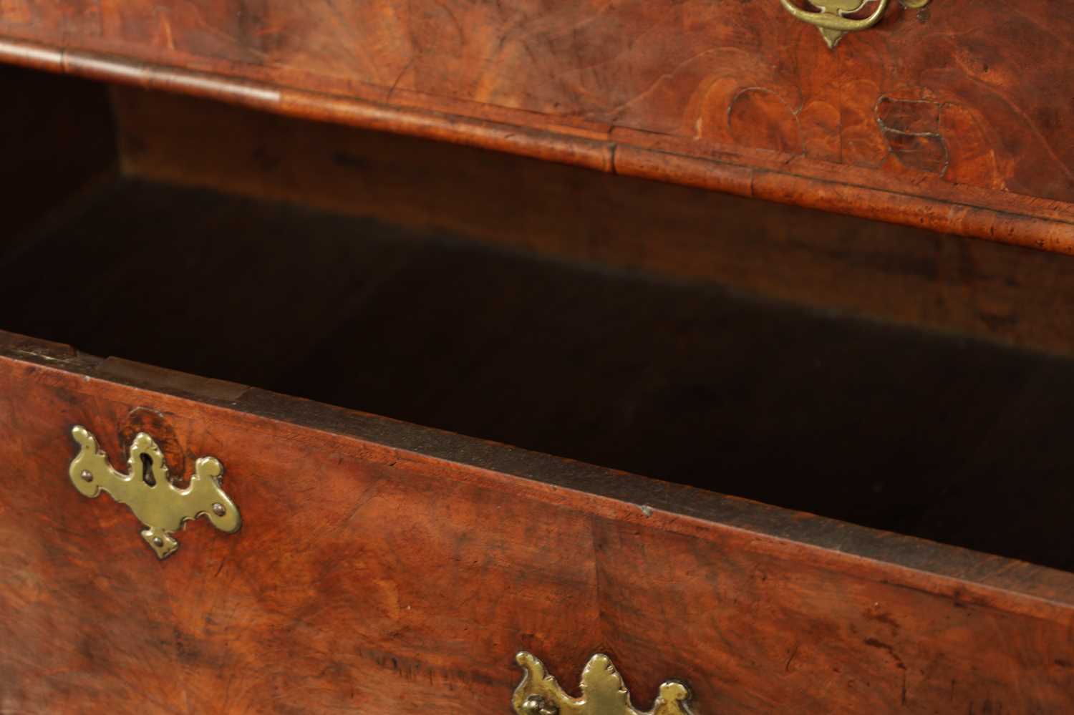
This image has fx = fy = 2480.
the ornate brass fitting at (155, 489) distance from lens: 111.0 centimetres
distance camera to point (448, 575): 106.2 centimetres
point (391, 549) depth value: 106.7 centimetres
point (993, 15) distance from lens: 99.8 centimetres
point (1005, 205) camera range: 103.0 centimetres
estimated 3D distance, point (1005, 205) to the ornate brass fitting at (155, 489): 39.4 centimetres
